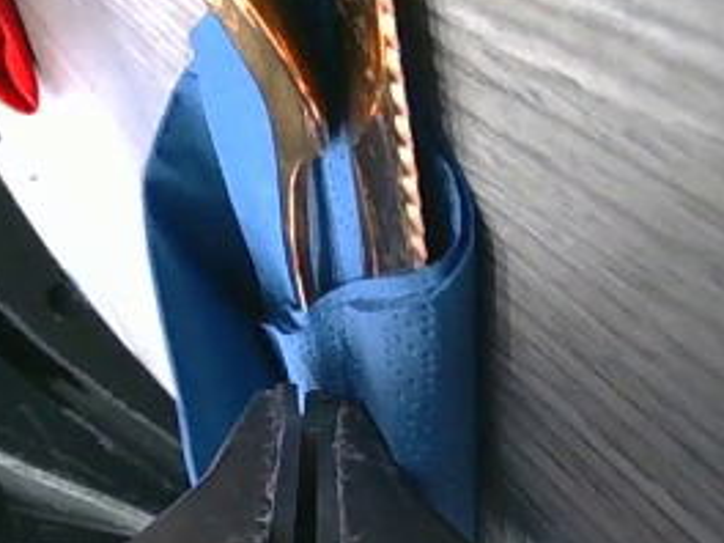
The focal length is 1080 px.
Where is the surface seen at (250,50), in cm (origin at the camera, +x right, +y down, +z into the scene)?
(-1.1, -2.1, 10.4)

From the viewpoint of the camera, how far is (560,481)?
104 mm

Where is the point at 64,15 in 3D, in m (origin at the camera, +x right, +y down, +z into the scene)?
(-0.075, -0.064, 0.268)

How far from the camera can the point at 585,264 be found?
8.0 cm

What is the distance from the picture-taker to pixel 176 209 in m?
0.158

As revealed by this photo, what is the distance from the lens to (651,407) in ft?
0.264

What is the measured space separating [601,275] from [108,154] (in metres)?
0.250

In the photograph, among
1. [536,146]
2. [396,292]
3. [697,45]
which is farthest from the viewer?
[396,292]

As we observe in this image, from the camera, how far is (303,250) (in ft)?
0.411

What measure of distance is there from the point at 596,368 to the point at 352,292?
0.109 feet

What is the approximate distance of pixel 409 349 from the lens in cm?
10.5

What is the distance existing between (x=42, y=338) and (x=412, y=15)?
139mm

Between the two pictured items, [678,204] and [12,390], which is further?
[12,390]

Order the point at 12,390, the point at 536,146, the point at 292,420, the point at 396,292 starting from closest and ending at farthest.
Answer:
the point at 536,146 → the point at 396,292 → the point at 292,420 → the point at 12,390

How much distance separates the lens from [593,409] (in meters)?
0.089

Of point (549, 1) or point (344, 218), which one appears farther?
point (344, 218)

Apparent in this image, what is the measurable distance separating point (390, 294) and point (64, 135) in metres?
0.318

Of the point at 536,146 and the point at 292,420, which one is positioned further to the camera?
the point at 292,420

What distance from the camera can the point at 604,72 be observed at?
0.067 meters

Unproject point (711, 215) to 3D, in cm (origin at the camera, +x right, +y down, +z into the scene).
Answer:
(2.1, -0.3, 6.4)

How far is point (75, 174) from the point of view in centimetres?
41.5

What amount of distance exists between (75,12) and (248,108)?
13.7 centimetres
